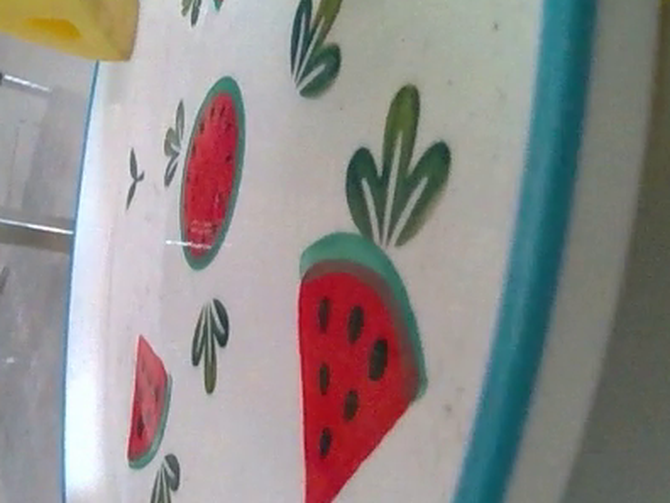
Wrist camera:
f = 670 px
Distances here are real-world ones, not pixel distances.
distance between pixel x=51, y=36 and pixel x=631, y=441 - 8 cm
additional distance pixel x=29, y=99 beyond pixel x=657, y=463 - 36 cm
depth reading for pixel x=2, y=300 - 30 cm
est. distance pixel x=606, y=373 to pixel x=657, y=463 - 1 cm
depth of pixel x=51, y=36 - 8 cm
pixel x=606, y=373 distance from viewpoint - 8 cm
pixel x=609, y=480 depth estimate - 7 cm
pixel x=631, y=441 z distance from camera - 7 cm
